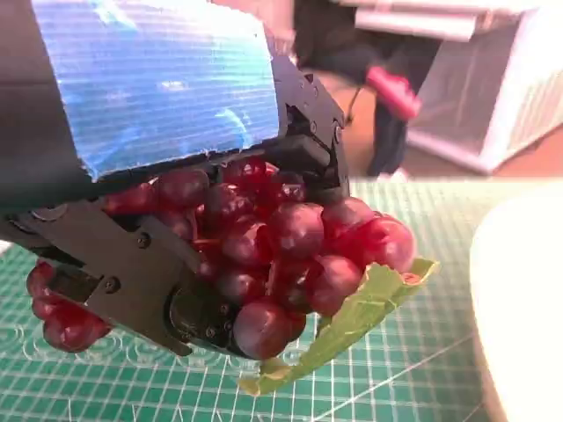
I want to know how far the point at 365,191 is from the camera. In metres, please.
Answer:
0.383 m.
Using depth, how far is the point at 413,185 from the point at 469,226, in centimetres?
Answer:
8.4 cm or so.
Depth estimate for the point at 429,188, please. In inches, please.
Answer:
Close to 15.0 in.
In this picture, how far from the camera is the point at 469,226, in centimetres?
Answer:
I'd say 32.4 cm.
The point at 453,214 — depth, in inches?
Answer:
Close to 13.4 in.
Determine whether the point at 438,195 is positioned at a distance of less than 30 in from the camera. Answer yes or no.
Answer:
yes
